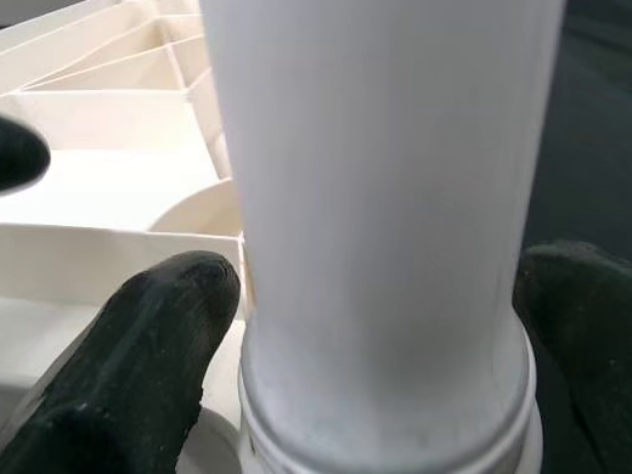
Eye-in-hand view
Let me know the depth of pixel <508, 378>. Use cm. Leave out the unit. 7.3
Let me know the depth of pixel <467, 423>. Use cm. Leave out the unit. 6.7
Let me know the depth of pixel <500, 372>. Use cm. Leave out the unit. 7.1
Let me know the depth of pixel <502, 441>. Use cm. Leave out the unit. 7.0
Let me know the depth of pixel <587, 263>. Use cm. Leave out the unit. 7.6
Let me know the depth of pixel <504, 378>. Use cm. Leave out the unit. 7.2
